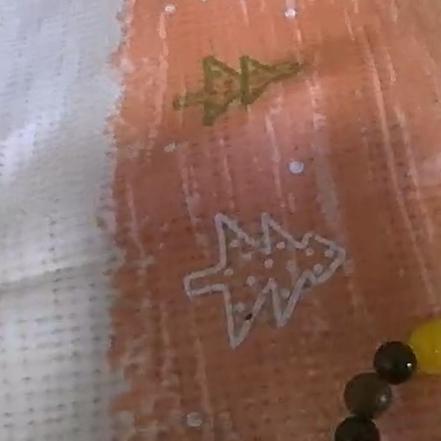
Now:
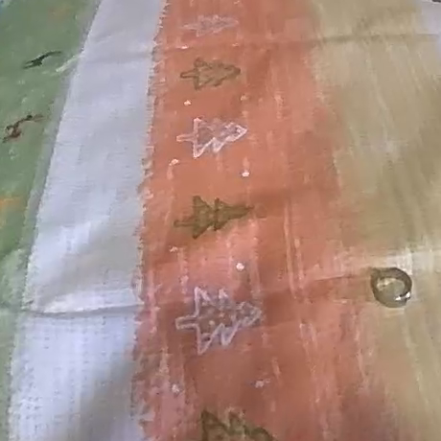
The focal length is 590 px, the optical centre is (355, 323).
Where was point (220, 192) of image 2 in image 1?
[248, 45]
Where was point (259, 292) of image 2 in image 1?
[337, 214]
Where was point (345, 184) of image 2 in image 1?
out of view
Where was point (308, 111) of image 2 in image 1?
out of view
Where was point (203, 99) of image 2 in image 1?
out of view
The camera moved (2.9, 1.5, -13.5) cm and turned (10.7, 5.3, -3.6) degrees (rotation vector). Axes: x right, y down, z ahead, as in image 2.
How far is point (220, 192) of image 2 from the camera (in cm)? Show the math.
In image 1: (248, 45)
Lens distortion: too large to triangulate
Depth ≈ 31.5 cm
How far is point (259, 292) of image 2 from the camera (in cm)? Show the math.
In image 1: (337, 214)
Lens distortion: small
Corrected for the turn = (337, 214) rotated by (-10.7, -5.3, 3.6) degrees = (286, 322)
Parallax in y = 322 − 292 = 30 px
Pixels from centre = 322 − 323 = -1 px
Depth = (focal length × move down − pixels from centre × move ahead) / parallax = (590 × 1.5 − (-1) × (-13.5)) / 30 = (885 − 13.5) / 30 = 871.5 / 30 = 29.1 cm
